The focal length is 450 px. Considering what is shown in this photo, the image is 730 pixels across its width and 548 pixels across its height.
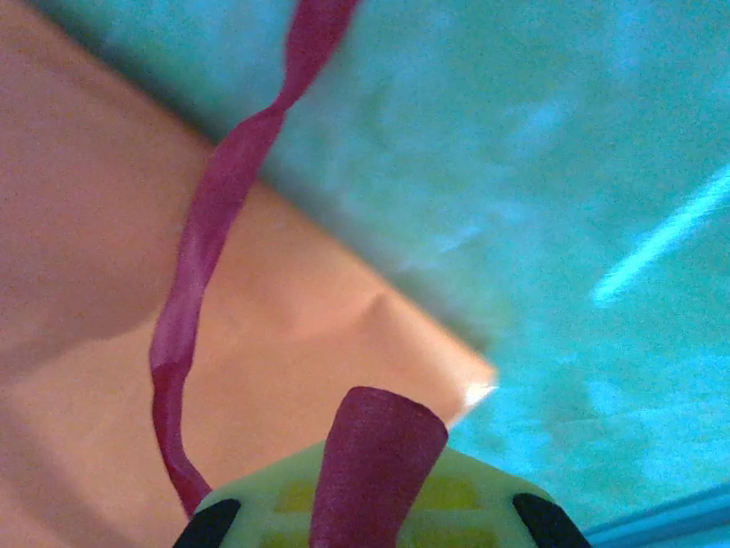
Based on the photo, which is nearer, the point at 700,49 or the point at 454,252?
the point at 700,49

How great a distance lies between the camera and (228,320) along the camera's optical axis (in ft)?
0.689

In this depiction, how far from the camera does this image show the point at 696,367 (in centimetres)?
17.5

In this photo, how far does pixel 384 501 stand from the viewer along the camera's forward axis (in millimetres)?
61

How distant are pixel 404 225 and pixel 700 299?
112 mm

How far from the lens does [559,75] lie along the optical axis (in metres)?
0.131

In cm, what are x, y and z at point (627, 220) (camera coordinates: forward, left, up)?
(15.0, -8.8, 1.8)

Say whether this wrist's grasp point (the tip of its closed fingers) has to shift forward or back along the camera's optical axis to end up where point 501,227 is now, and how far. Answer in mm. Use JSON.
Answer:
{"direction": "forward", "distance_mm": 78}

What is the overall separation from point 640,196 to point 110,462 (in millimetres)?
269

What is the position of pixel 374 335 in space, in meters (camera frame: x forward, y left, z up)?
(0.203, -0.003, -0.027)

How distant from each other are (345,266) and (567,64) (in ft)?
0.381

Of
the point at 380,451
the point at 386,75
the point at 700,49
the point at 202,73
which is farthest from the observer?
the point at 202,73

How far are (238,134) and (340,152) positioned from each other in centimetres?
4.6

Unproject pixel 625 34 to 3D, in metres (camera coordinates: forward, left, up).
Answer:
(0.119, -0.070, 0.065)

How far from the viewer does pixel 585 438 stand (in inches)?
8.94

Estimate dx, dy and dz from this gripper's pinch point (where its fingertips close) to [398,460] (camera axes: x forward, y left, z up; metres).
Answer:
(-0.027, -0.003, 0.009)

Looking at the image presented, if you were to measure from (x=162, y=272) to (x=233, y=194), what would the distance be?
5.3 centimetres

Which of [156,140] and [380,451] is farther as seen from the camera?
[156,140]

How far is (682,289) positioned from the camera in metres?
0.157

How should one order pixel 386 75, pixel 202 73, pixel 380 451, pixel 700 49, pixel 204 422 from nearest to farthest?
pixel 380 451
pixel 700 49
pixel 386 75
pixel 202 73
pixel 204 422

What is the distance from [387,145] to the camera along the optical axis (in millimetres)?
168

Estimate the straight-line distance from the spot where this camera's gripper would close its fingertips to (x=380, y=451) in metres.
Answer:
0.030

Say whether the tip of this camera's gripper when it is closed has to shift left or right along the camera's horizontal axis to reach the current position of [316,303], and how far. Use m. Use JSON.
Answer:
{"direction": "left", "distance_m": 0.026}

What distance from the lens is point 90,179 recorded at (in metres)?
0.198

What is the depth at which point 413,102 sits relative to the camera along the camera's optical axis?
15.4 centimetres

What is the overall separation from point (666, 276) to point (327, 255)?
5.24 inches

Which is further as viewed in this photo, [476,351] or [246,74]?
[476,351]
